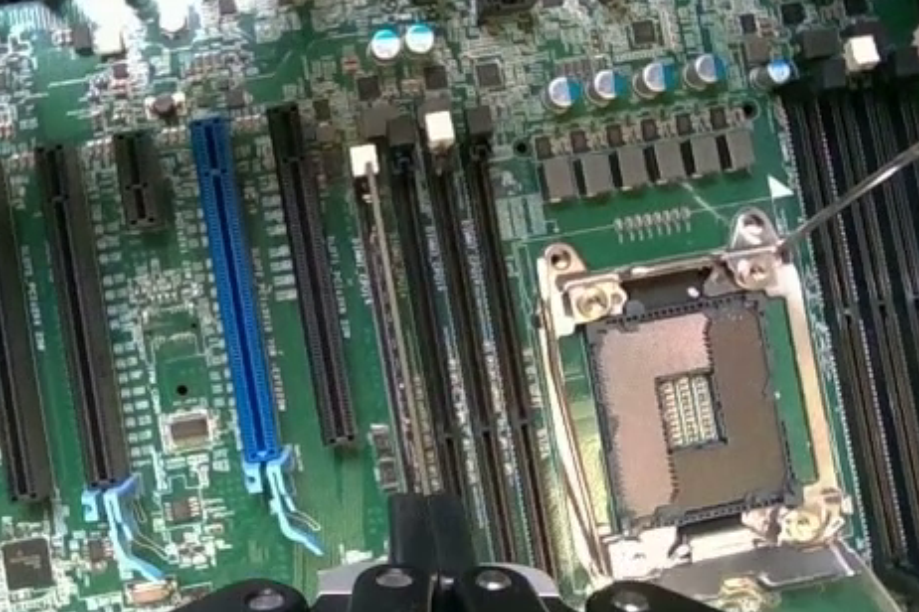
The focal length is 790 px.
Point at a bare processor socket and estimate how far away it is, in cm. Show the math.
Position in the image: (687, 418)
Edge pixels: (672, 311), (709, 520)
Apparent size = √((709 - 672)² + (520 - 311)²) = 212 px
Physical size ≈ 5.8 cm
Distance from the camera = focal length · physical size / apparent size = 790 · 5.8 / 212 = 21.6 cm
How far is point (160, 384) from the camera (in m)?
0.210
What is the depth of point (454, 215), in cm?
21.1
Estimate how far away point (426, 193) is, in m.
0.215
